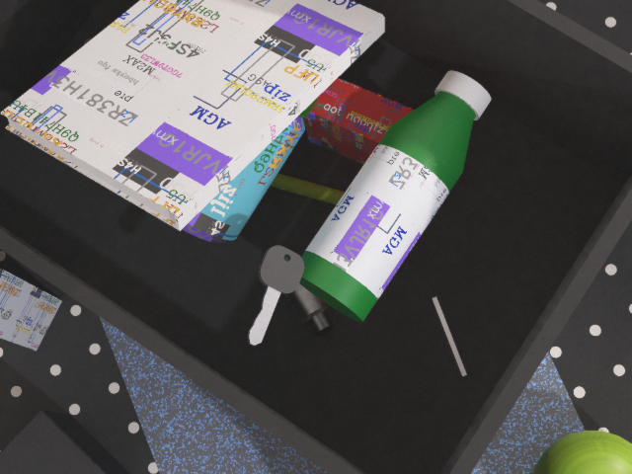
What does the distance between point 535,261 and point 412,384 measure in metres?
0.11

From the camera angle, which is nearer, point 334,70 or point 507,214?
point 334,70

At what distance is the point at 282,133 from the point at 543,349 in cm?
19.6

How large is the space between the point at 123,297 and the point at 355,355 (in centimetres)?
15.5

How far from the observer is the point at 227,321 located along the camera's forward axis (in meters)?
0.76

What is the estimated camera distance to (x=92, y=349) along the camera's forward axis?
30.18 inches

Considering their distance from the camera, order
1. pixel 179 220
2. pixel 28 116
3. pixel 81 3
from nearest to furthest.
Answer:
1. pixel 179 220
2. pixel 28 116
3. pixel 81 3

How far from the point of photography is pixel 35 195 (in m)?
0.79

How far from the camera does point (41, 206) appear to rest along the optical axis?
78.5cm

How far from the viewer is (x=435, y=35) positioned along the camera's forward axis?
724 mm

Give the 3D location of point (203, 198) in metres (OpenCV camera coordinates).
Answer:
(-0.055, -0.019, 0.586)

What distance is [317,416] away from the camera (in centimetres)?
74.5

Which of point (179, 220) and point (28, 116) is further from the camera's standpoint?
point (28, 116)

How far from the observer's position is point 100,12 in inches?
31.88

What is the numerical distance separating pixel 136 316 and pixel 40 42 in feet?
0.62

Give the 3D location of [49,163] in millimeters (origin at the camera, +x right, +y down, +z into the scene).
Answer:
(-177, -49, 790)

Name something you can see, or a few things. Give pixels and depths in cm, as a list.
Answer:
- key [276,283]: 63.7 cm
- bottle [393,198]: 64.7 cm

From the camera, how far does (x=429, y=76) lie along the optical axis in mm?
784
